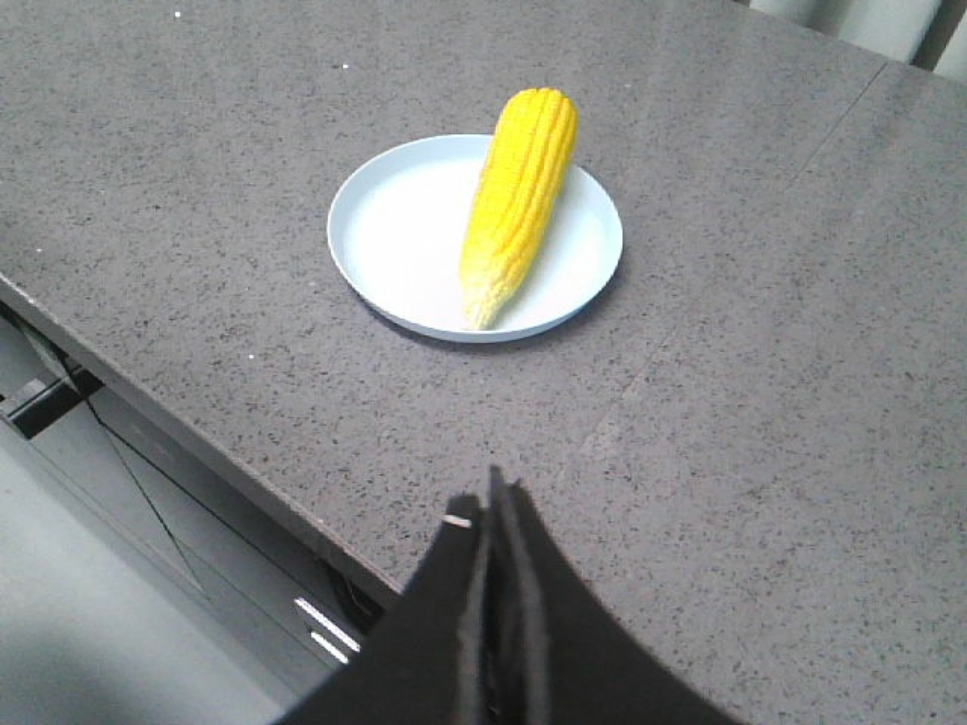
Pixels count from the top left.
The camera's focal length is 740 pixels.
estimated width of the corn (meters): 0.048
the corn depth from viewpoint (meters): 0.442
